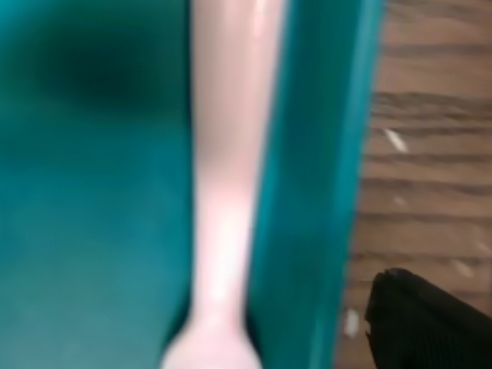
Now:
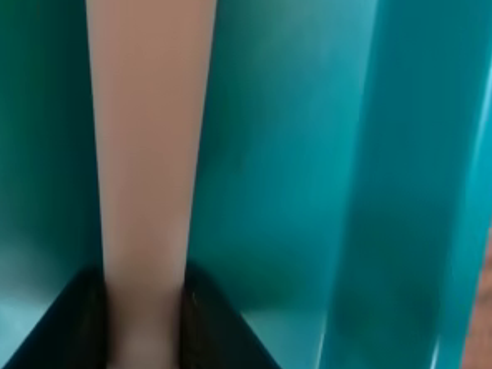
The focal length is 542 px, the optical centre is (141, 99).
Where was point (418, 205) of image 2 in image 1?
[312, 237]
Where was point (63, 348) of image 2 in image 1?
on the gripper
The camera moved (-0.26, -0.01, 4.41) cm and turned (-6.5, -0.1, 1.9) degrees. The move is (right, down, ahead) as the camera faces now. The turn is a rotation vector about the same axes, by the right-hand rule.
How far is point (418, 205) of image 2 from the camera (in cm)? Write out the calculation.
Same point in image 1: (312, 237)
Lens distortion: small
Corrected for the turn = (312, 237) rotated by (6.5, 0.1, -1.9) degrees = (313, 168)
Disparity in x = 313 − 418 = -105 px
Pixels from centre = 313 − 141 = 172 px
Depth = (focal length × move right − pixels from centre × move ahead) ÷ disparity = (542 × (-0.26) − 172 × 4.41) ÷ (-105) = (-140.92 − 758.52) ÷ (-105) = -899.44 ÷ (-105) = 8.6 cm
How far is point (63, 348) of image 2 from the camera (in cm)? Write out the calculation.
Same point in image 1: it moves with the camera, so can't triangulate
Depth ≈ 6.4 cm
